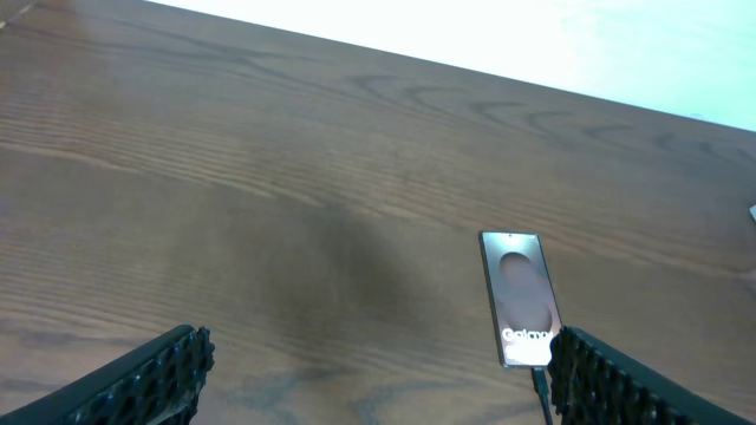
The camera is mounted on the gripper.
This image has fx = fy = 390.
the phone depth: 447 millimetres
the phone length estimate: 161 millimetres
